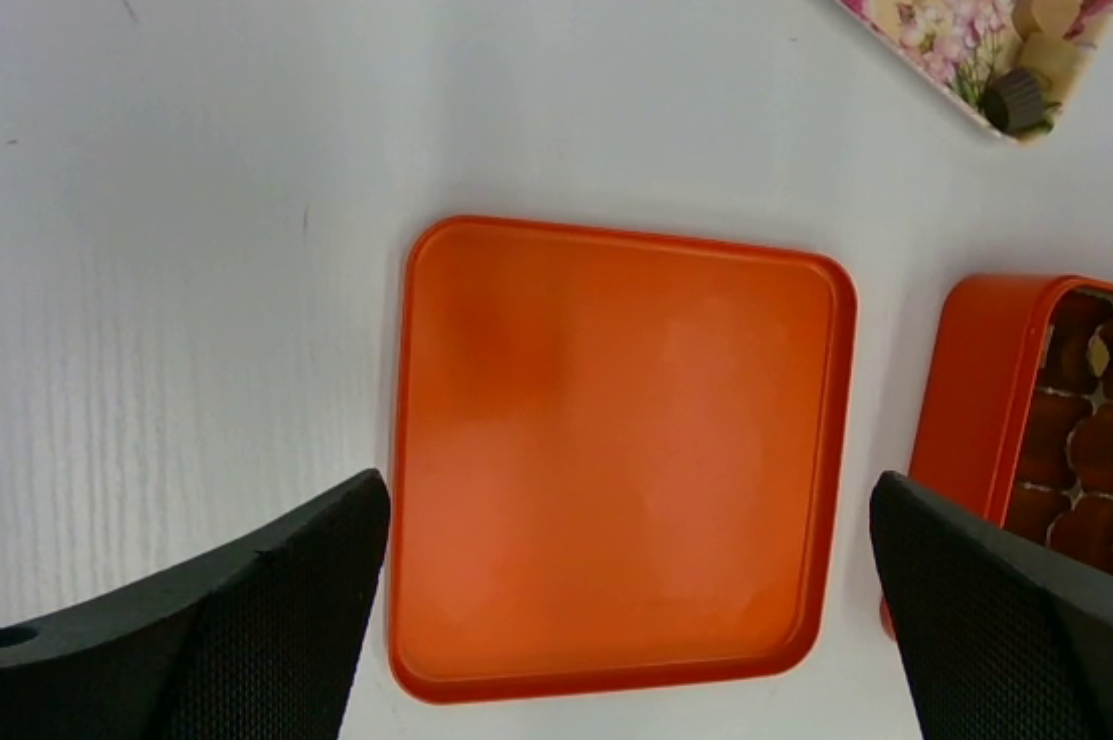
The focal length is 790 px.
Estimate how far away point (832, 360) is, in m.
0.35
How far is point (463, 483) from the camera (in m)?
0.30
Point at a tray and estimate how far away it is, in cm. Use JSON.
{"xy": [624, 401], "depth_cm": 31.7}
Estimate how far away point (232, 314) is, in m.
0.27
